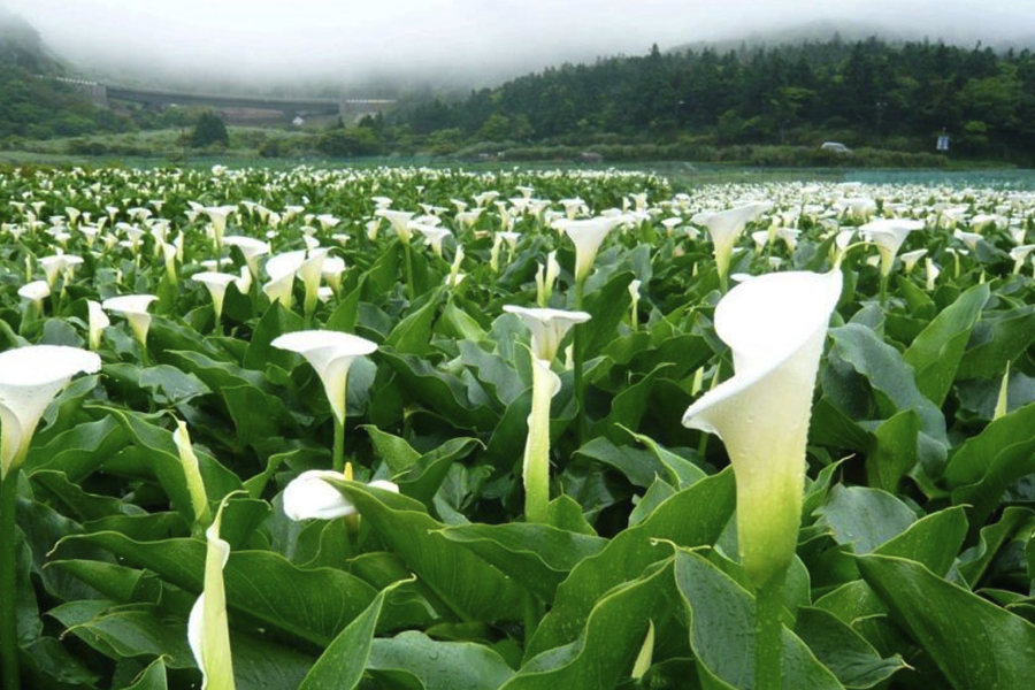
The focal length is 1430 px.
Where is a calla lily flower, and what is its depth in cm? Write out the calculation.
Location: (768, 405)
Edges: (754, 584), (777, 274)
Size in the image = sqrt((777 - 754)**2 + (584 - 274)**2) = 311 px
True size ~ 17.0 cm
Depth = focal length * true size / size in the image = 1430 * 17.0 / 311 = 78.2 cm
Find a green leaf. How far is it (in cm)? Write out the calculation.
Location: (253, 583)
Edges: (64, 539), (359, 613)
Size in the image = sqrt((359 - 64)**2 + (613 - 539)**2) = 304 px
True size ~ 22.5 cm
Depth = focal length * true size / size in the image = 1430 * 22.5 / 304 = 105.8 cm
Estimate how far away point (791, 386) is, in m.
0.764
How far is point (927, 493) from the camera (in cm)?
141.4
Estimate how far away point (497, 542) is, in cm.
101.6
